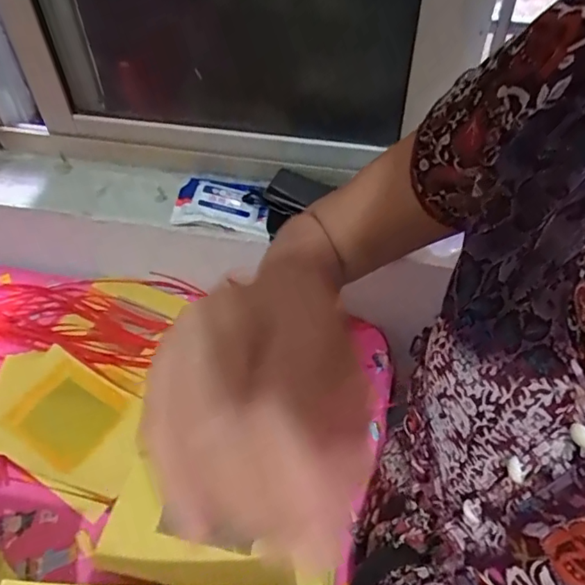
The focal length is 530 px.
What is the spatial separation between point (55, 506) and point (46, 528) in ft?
0.082

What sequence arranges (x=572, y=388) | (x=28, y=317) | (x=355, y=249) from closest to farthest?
(x=572, y=388)
(x=355, y=249)
(x=28, y=317)

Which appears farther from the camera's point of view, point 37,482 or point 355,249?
point 37,482

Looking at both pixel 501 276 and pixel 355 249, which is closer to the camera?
pixel 501 276

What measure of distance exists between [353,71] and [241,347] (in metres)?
1.327

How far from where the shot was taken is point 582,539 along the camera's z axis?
221mm

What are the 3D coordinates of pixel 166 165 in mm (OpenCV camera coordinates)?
(-197, -198, 822)

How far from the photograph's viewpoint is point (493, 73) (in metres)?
0.290

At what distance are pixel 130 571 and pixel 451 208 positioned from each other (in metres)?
0.463

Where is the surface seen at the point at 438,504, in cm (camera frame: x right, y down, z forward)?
(9.1, 13.2, 32.9)

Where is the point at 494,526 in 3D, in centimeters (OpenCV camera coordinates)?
(10.5, 12.2, 27.5)

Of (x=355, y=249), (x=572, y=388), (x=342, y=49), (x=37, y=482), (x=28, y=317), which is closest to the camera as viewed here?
(x=572, y=388)

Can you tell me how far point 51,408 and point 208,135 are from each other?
0.442m

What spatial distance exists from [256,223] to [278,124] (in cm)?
60.0

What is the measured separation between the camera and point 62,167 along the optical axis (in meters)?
0.856

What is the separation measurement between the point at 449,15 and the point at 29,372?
71.8 cm

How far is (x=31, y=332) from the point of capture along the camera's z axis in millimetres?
816

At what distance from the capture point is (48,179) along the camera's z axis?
85.0 centimetres

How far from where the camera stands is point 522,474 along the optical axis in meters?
0.250

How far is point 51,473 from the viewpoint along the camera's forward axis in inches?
26.20

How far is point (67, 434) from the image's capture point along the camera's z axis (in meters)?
0.695

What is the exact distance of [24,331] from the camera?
0.816 m
